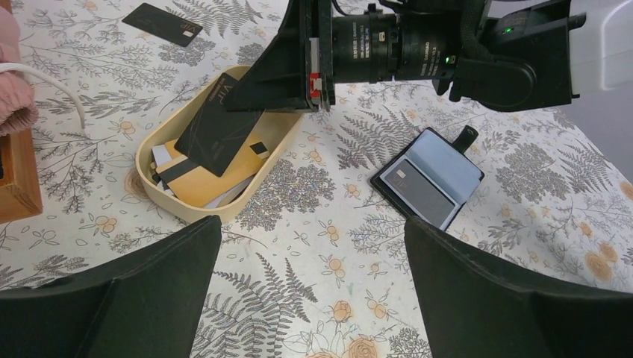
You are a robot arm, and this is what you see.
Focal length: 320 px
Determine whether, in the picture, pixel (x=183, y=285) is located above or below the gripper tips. below
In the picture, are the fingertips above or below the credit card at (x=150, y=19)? below
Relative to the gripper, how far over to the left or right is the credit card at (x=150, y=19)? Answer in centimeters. 21.9cm to the left
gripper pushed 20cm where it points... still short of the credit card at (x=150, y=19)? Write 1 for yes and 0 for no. 1
